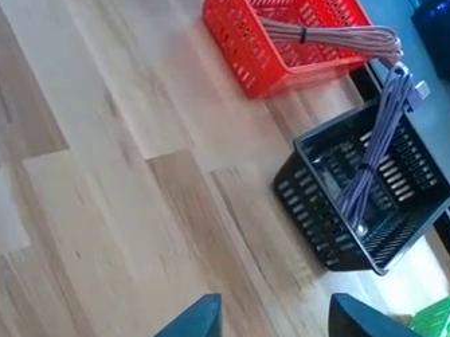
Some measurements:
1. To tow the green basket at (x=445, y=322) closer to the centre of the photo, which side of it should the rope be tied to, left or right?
left
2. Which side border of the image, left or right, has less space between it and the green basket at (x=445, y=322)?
right
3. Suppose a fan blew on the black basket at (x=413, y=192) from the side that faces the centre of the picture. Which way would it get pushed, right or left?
right
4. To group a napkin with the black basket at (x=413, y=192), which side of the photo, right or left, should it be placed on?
right
